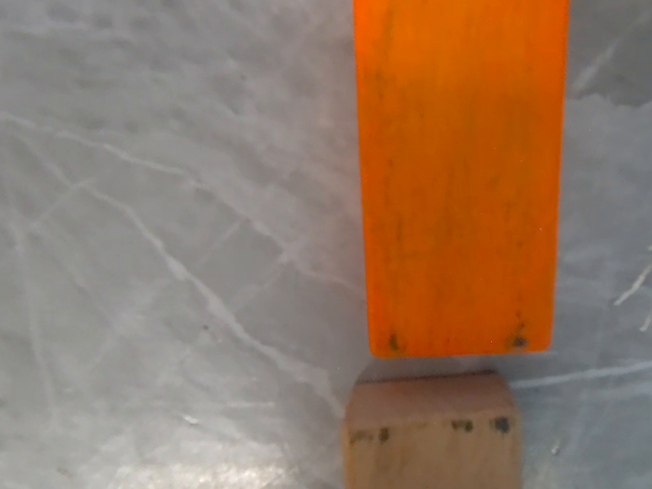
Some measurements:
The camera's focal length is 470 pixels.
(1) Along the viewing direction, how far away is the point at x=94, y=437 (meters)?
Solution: Estimated at 0.098 m.
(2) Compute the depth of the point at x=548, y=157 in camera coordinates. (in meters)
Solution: 0.063 m from the camera.
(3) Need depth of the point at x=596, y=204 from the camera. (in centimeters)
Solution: The depth is 7.6 cm.
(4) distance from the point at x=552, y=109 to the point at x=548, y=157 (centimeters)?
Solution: They're about 0.6 cm apart.
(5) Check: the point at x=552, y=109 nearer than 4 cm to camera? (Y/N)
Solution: N
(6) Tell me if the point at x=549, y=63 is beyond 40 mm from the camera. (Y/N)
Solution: Y
